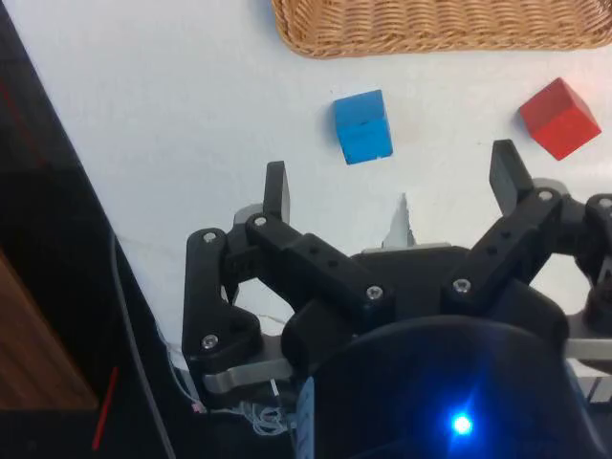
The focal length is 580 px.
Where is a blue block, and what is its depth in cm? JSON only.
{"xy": [361, 124], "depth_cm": 56.4}
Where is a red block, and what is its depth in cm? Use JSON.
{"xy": [557, 117], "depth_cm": 55.5}
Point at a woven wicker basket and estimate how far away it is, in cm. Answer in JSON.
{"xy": [317, 28], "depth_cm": 50.5}
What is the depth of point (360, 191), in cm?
69.2
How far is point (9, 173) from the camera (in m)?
1.573
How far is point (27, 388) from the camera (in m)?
1.119
